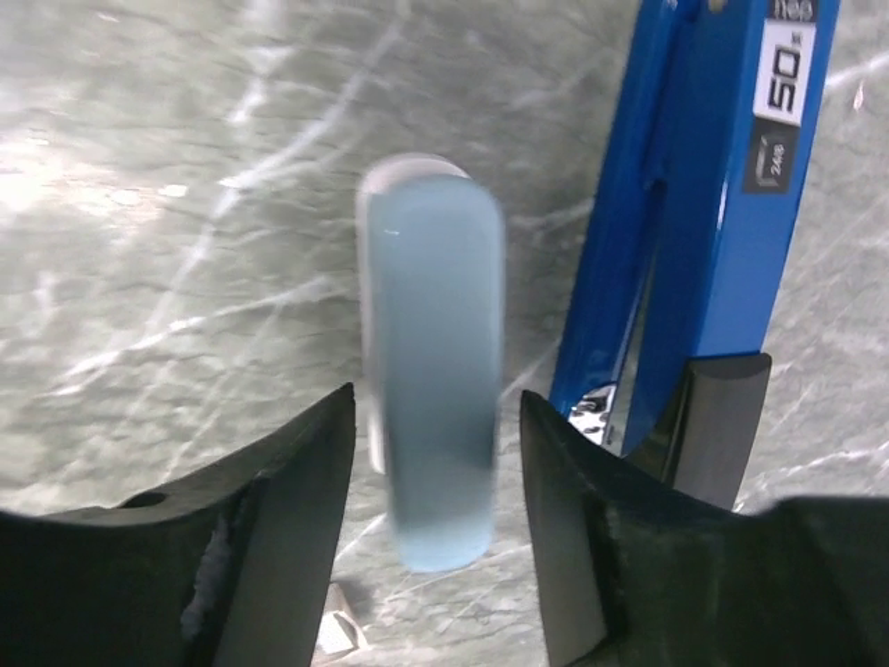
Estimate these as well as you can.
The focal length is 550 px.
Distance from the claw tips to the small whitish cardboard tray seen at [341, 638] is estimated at 13.3 cm.
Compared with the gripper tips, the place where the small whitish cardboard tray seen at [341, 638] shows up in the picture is lower.
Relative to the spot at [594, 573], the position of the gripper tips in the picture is higher.
